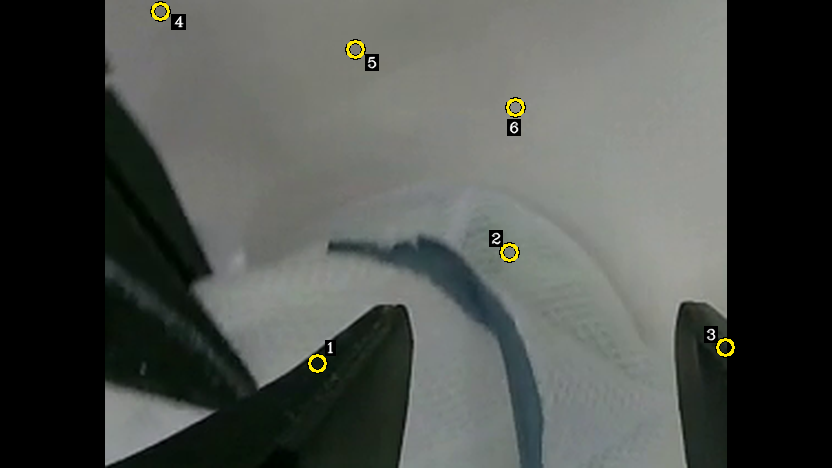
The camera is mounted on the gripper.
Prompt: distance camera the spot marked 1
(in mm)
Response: 119 mm

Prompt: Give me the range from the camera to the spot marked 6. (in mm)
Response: 323 mm

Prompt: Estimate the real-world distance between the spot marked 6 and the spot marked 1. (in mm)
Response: 221 mm

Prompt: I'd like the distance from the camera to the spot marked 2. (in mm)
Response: 333 mm

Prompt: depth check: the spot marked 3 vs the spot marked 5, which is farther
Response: the spot marked 5

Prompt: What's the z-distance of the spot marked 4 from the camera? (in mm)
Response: 375 mm

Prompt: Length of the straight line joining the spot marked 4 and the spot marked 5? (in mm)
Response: 90 mm

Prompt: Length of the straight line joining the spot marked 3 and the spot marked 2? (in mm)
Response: 218 mm

